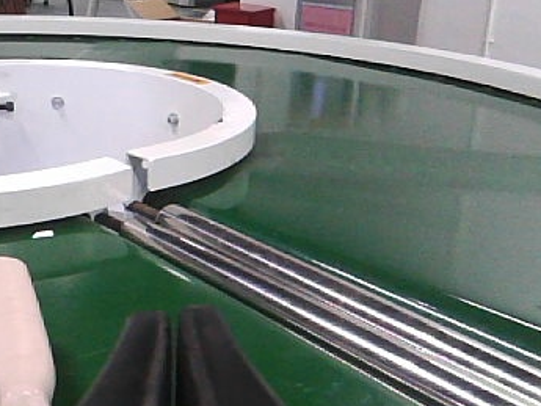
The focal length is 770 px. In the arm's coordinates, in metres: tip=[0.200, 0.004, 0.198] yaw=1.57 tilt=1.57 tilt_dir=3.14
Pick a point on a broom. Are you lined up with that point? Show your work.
Broom: at (13, 347)
Spot straight below the gripper: below the image
Offset right in the image ≈ -0.067 m
Offset up in the image ≈ 0.216 m
Image right, in the arm's axes = (cos(yaw), sin(yaw)) = (cos(1.57), sin(1.57)) = (0.001, 1.000)
Image up, in the arm's axes = (-sin(yaw), cos(yaw)) = (-1.000, 0.001)
Move = offset right × image right + offset up × image up = -0.067 × (0.001, 1.000) + 0.216 × (-1.000, 0.001) = (-0.216, -0.067) m
Target = tip + move = (0.200, 0.004) + (-0.216, -0.067) = (-0.016, -0.063) m
Length of the move = √((-0.216)² + (-0.067)²) = 0.226 m
Lined up (within 0.02 m)? 0.226 ≥ 0.02, so no
